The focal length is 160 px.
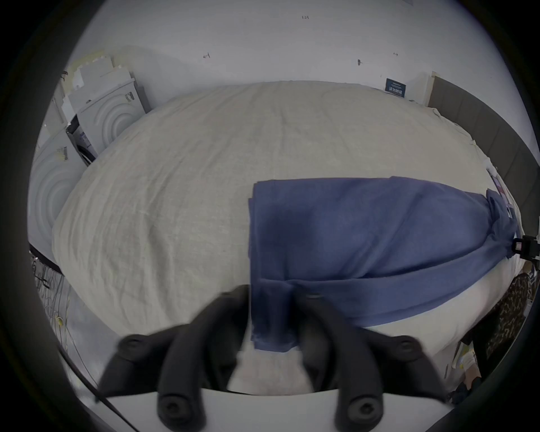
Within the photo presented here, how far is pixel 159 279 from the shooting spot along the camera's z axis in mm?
132

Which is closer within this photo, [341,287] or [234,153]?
[341,287]

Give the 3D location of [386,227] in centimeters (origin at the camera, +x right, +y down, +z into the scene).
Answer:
(14.1, 1.4, 16.1)

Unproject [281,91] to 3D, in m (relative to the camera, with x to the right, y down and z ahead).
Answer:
(0.041, -0.458, 0.469)

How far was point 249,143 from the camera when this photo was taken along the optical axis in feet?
0.82

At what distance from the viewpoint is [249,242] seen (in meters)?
0.16

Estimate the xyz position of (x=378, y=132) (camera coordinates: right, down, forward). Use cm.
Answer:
(23.6, -18.5, 26.6)

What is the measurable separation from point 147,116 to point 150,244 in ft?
3.31

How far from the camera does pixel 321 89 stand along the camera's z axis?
0.49m

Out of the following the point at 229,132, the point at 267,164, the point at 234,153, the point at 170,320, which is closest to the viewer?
the point at 170,320

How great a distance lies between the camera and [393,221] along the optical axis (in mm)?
163

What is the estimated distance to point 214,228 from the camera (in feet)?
0.53

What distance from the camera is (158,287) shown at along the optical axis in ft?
0.42

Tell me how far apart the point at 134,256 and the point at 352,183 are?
290mm

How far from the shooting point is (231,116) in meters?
0.34

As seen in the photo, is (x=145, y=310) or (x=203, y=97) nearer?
(x=145, y=310)

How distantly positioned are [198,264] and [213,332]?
88 millimetres

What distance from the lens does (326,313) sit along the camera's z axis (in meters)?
0.08

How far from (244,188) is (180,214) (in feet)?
0.28

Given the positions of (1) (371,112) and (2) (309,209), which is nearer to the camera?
(2) (309,209)

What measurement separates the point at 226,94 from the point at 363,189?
69.3cm

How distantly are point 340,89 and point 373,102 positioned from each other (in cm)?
21.3

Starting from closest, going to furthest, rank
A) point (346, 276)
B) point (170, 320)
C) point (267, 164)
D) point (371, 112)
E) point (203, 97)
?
point (170, 320) < point (346, 276) < point (267, 164) < point (371, 112) < point (203, 97)
